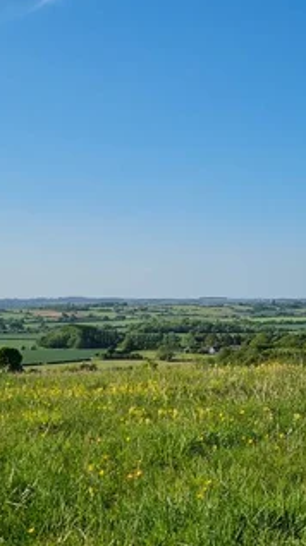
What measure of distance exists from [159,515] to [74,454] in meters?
2.27

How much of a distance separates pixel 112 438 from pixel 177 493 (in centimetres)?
237

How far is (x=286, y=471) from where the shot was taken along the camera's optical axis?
527cm

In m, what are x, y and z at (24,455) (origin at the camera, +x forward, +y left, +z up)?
(6.17, 1.22, -1.77)

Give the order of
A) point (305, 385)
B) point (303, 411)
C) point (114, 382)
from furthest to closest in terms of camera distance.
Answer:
1. point (114, 382)
2. point (305, 385)
3. point (303, 411)

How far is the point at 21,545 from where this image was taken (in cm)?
413

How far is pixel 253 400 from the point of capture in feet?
29.7

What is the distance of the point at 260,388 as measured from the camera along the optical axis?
33.2ft

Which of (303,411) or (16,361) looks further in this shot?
(16,361)

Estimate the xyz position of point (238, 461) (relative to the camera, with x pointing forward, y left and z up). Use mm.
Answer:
(5737, -776, -1733)

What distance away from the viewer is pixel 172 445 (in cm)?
640

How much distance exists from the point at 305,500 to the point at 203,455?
6.69 ft

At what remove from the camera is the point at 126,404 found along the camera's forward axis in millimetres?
9598

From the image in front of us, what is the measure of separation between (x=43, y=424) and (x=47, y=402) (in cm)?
206

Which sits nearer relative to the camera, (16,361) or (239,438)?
(239,438)

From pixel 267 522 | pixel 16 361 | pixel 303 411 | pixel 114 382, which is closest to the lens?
pixel 267 522

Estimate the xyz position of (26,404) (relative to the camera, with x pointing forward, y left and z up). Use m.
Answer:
(10.33, 2.01, -2.14)

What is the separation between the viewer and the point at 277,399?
9.12 meters

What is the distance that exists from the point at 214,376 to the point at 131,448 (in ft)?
22.6

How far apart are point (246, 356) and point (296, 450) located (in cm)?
2572

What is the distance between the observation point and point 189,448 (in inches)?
252

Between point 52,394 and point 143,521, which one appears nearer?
point 143,521

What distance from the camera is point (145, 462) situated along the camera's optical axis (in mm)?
5940
